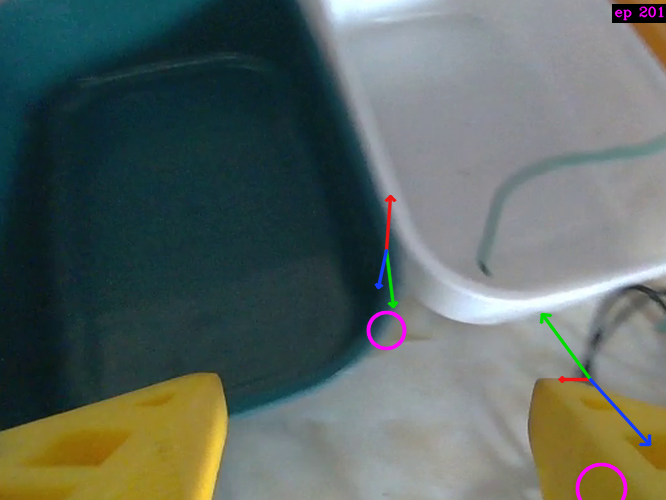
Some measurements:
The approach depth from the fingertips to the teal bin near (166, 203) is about 17.4 cm.
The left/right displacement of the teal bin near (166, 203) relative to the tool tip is 11.3 cm to the left.
